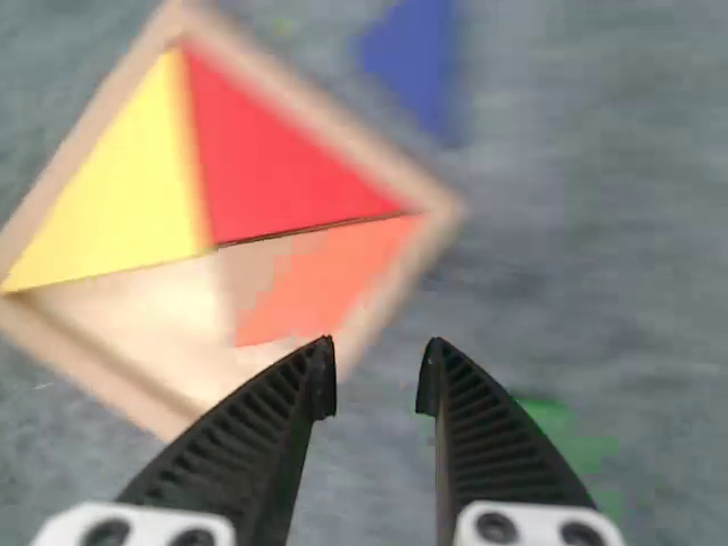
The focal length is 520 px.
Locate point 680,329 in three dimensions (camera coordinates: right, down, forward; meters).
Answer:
(0.116, 0.022, 0.187)

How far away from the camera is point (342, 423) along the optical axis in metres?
0.187

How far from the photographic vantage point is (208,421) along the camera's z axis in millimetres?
95

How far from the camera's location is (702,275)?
0.186 m

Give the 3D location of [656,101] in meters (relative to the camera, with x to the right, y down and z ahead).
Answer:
(0.104, -0.058, 0.181)

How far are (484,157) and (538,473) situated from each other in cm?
12.1

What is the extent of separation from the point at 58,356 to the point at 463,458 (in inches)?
5.88

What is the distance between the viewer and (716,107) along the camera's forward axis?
0.182 meters

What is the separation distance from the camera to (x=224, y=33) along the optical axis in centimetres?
17.3

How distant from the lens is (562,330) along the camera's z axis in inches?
7.34

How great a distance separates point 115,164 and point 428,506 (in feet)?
0.532

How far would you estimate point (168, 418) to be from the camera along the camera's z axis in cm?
17.6

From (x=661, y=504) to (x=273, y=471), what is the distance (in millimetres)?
171

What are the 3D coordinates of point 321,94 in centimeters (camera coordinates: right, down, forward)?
(-1.2, -5.8, 17.5)

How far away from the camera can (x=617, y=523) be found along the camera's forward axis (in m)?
0.189

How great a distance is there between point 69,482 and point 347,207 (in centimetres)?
14.1

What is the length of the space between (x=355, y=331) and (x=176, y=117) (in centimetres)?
9.3

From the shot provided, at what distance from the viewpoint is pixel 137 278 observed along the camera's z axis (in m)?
0.183
